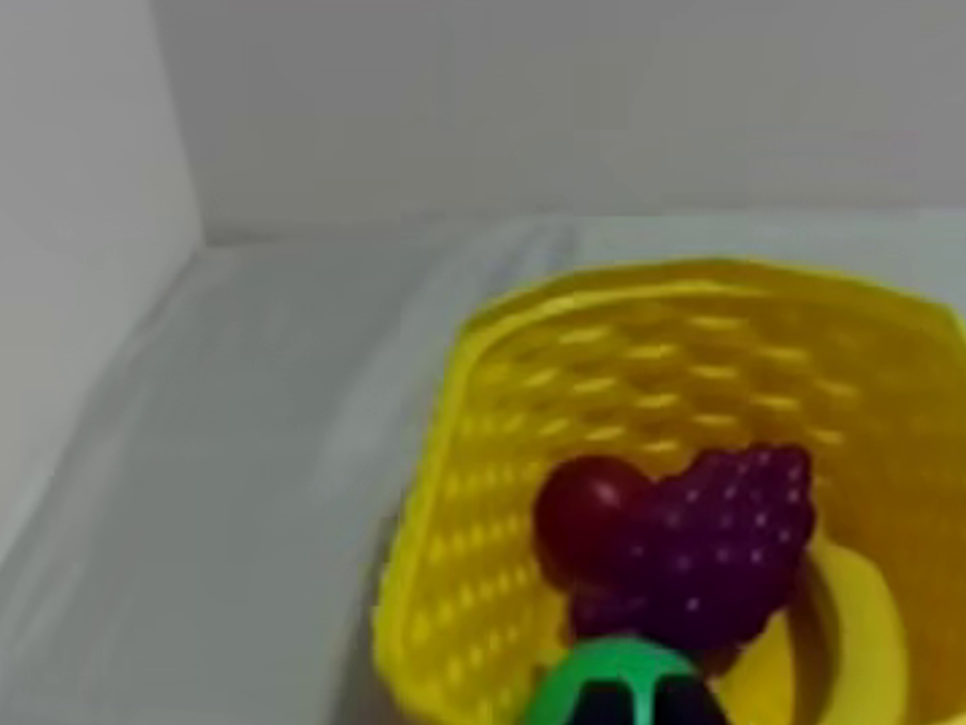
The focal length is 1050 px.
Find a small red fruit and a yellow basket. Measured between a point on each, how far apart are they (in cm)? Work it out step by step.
Small red fruit: at (593, 488), depth ~ 40.9 cm
Yellow basket: at (658, 361), depth ~ 43.0 cm
Offset in the image plane ~ 5.8 cm
Depth offset = 43.0 - 40.9 = 2.1 cm
Distance = sqrt(offset in the image plane**2 + depth offset**2) = sqrt(5.8**2 + 2.1**2) = 6.2 cm
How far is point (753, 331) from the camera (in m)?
0.42
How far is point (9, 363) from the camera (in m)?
0.50
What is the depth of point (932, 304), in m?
0.37
